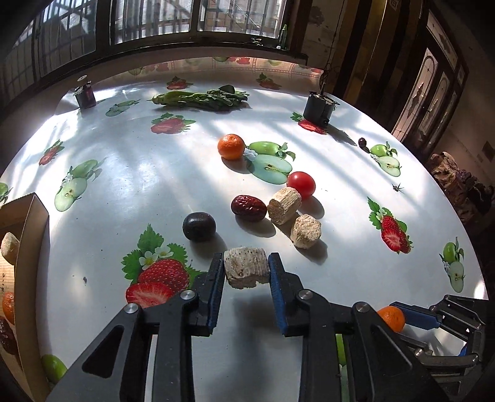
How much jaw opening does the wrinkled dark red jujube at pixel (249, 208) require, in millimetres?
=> It's about 23 millimetres across.
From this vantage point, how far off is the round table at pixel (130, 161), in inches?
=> The depth is 8.3 inches.
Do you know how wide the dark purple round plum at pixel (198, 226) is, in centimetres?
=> Probably around 2.7 centimetres.
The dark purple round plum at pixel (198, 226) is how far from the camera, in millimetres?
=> Estimated at 146 millimetres.
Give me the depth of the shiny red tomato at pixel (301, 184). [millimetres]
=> Roughly 189 millimetres.
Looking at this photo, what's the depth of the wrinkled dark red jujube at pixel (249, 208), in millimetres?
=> I'd say 167 millimetres.
